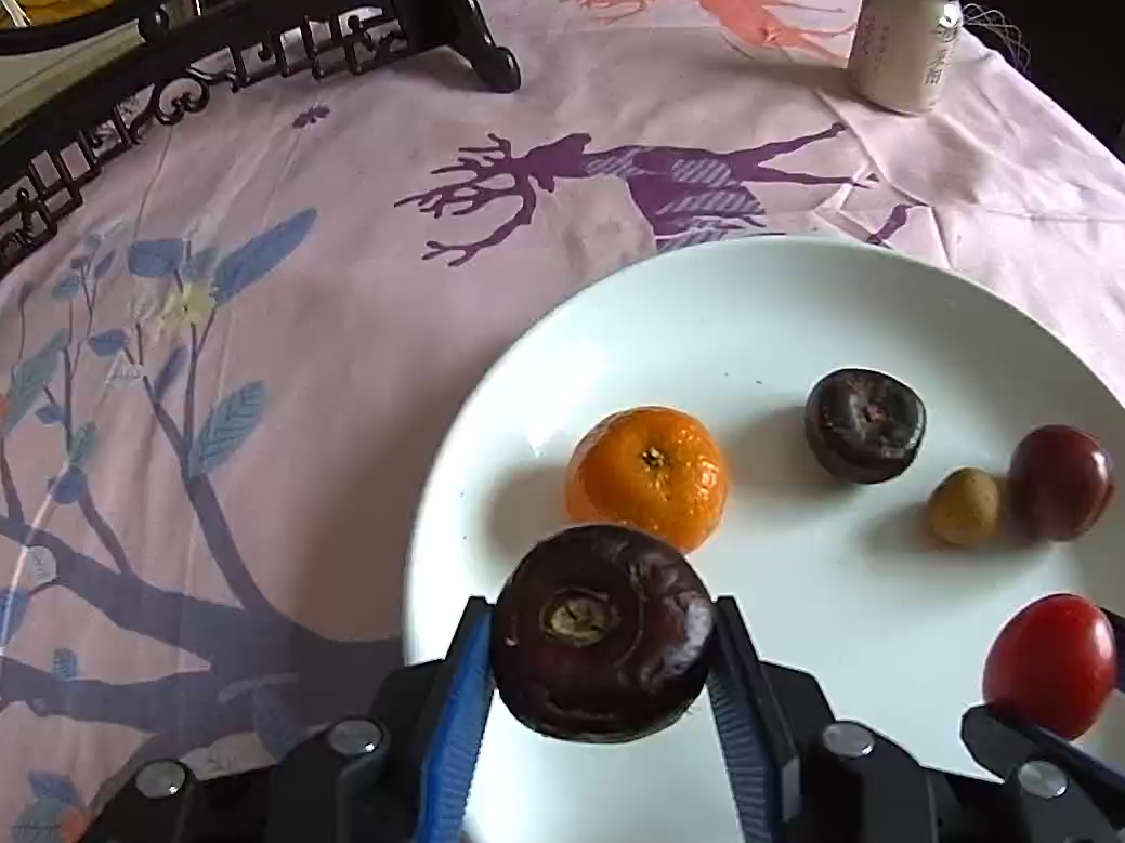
Input: If the mandarin near (648, 477) were slid straight toward the dark red plum, would it move right or left across the image? Format: JSON
Output: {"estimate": "right"}
Input: If the dark red plum's image x-coordinate (increasing rightward) were mistakenly reported using the dark brown round fruit near (604, 647)'s, would the value be too small or too large? Format: JSON
Output: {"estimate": "too small"}
Input: In this frame rotated by 180 degrees, is the small tan fruit near (964, 506) to the left or right of the dark brown round fruit near (604, 647)? Format: JSON
Output: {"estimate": "left"}
Input: To drag the small tan fruit near (964, 506) toward the middle of the image, which side of it do you hold, left or right? Format: JSON
Output: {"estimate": "left"}
Input: Starting at the camera, which would the arm touch after the longer straight move, the mandarin near (648, 477) or the dark brown round fruit near (604, 647)? Format: JSON
Output: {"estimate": "the mandarin"}
Input: Would the lens need a longer focus distance for the dark brown round fruit near (604, 647) than for the dark red plum? Format: JSON
Output: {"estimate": "no"}
